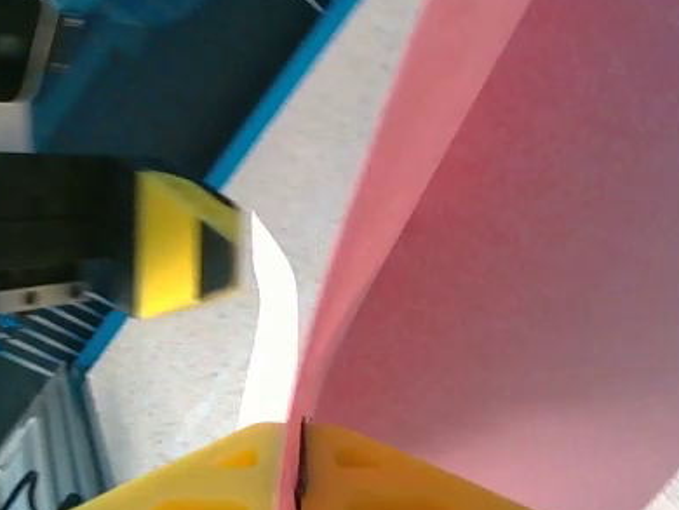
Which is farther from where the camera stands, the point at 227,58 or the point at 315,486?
the point at 227,58

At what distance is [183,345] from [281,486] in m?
0.574

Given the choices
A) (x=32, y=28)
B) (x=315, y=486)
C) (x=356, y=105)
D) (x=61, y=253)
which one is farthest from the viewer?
(x=356, y=105)

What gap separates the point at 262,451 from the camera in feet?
0.270

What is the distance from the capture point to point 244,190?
696 millimetres

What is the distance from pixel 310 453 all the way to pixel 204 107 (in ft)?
2.403

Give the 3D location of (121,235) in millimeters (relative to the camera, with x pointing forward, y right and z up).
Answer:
(265, -87, 8)

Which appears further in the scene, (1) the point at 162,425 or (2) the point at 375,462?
(1) the point at 162,425

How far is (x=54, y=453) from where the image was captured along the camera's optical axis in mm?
703

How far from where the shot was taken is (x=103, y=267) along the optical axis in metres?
0.273

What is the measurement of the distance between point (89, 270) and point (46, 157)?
0.173 feet

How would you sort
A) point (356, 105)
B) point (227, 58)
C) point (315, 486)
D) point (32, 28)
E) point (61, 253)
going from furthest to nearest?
1. point (227, 58)
2. point (356, 105)
3. point (61, 253)
4. point (32, 28)
5. point (315, 486)

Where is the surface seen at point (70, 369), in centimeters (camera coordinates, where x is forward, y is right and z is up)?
(79.7, -31.9, -13.6)

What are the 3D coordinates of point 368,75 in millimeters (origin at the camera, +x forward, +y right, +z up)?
(635, 27, 169)

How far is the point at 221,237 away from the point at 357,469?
0.159 m

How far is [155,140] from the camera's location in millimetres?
760

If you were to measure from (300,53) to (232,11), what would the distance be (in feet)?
0.310

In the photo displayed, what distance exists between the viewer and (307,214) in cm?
59.0

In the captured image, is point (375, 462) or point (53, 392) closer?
point (375, 462)

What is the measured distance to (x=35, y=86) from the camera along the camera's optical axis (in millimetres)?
235

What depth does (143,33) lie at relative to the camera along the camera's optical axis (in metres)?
0.711

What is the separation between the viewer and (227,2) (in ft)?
2.418

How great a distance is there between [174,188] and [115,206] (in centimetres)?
3.2
